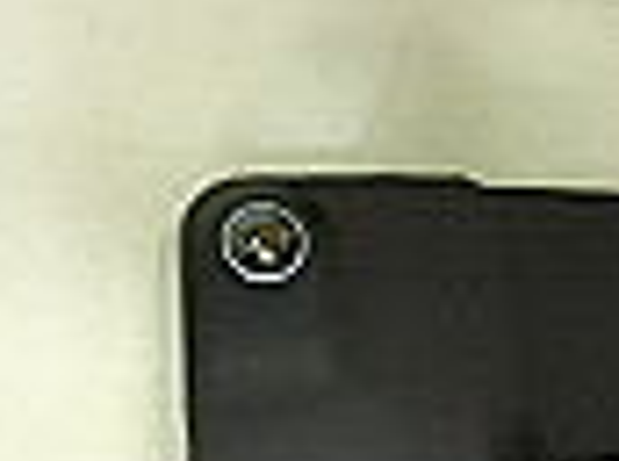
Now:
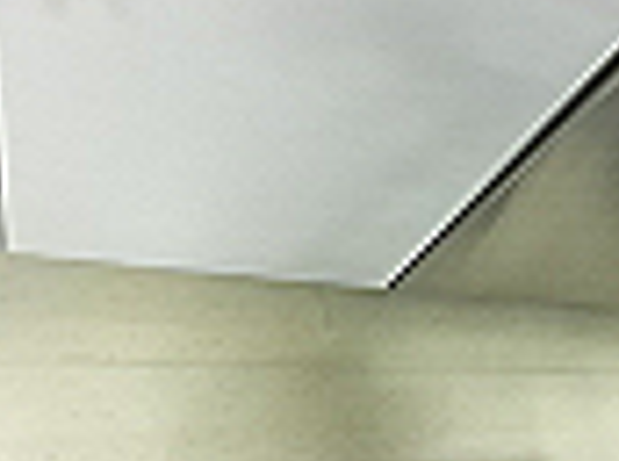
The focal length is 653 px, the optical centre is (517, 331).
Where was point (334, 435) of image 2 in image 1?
[428, 118]
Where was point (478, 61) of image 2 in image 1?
out of view
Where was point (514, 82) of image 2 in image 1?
out of view
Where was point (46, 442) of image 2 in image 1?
[93, 87]
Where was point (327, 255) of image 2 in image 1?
out of view
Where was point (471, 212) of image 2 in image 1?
out of view
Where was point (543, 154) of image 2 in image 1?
out of view
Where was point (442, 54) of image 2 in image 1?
out of view
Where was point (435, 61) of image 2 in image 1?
out of view
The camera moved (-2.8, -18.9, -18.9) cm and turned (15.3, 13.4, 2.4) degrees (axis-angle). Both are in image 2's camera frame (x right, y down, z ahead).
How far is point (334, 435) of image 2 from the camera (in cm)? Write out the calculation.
Same point in image 1: (428, 118)
Lens distortion: small
Without the rotation = (428, 118) rotated by (-15.3, -13.4, -2.4) degrees = (267, 300)
Disparity in y = 300 - 435 = -135 px
Pixels from centre = 300 - 331 = -31 px
Depth = (focal length · move down - pixels from centre · move ahead) / disparity = (653 · (-18.9) - (-31) · (-18.9)) / (-135) = (-12341.7 - 585.9) / (-135) = -12927.6 / (-135) = 95.8 cm
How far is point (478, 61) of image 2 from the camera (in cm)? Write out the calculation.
Same point in image 1: out of view, so can't triangulate
Depth by eye ≈ 57.7 cm
